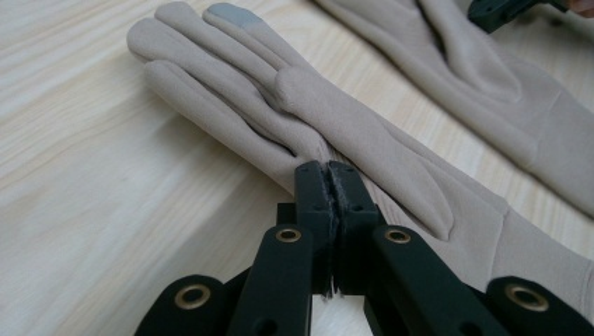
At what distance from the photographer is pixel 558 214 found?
0.181m

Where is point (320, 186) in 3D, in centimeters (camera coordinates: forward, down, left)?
(9.0, 0.5, -0.7)

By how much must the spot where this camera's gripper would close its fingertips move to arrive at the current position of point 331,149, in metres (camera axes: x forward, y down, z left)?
(0.013, -0.015, -0.005)

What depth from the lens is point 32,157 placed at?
0.114 metres

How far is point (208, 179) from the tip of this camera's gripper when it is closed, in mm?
51

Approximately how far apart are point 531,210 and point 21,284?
24.0 cm

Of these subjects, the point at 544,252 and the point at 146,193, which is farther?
the point at 544,252

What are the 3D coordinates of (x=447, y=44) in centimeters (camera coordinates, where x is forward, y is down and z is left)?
(19.8, -8.2, -9.9)

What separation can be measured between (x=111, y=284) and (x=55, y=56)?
0.338ft

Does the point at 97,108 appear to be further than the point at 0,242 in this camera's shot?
Yes

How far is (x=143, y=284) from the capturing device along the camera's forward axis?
4.25 inches

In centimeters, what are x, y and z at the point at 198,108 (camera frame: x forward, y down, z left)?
(10.5, -2.1, 3.4)

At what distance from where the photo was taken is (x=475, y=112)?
0.188 meters

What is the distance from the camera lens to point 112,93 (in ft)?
0.439

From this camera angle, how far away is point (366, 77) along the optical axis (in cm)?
18.4

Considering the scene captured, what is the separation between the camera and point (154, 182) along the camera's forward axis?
0.123 metres

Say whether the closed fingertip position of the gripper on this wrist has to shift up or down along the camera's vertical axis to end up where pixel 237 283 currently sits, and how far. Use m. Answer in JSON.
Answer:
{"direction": "down", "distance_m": 0.017}

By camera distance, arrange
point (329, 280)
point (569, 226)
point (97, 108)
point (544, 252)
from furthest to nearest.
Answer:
point (569, 226), point (544, 252), point (97, 108), point (329, 280)

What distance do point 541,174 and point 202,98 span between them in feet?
0.661

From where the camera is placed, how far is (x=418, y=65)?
0.191m

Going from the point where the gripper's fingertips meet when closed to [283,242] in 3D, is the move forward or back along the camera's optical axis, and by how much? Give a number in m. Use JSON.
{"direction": "back", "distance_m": 0.044}

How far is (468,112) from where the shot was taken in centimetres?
18.8

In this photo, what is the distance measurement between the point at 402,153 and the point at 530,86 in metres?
0.131

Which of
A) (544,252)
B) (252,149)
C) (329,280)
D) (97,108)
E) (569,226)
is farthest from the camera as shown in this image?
(569,226)

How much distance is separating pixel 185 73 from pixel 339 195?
75 mm

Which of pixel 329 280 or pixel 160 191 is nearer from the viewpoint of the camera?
pixel 329 280

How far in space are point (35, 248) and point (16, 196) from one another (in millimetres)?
21
